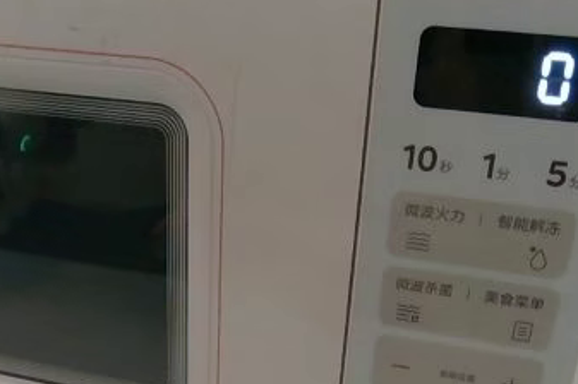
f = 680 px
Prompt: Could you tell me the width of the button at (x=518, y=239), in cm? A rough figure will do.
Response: 2 centimeters

